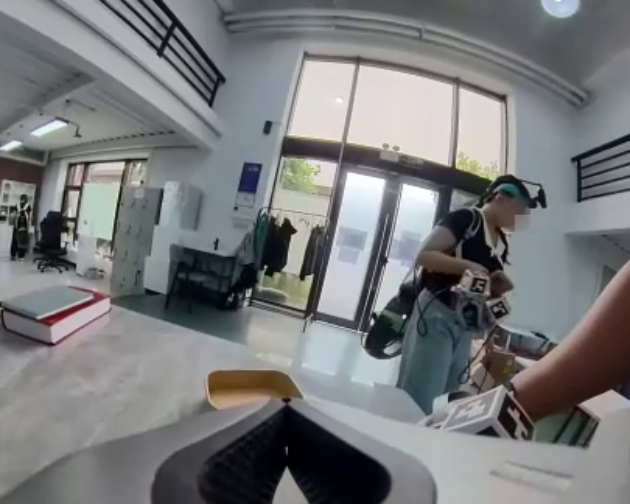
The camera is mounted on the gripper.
1. i need the depth for point (371, 87)
Answer in meters. Leave out the unit.
3.55
2. Give me the range from the camera to point (329, 274). Answer in meters. Leave out the unit.
3.55
3. Estimate how far from the lens point (439, 187) is. Answer in meters. Leave out the unit.
3.40
4. how far is it point (210, 168) to point (439, 187)
Answer in meters. Leave out the unit.
3.49
5. Give me the direct distance from point (329, 274) to point (444, 167). Answer in meters. Leave out the unit.
2.40
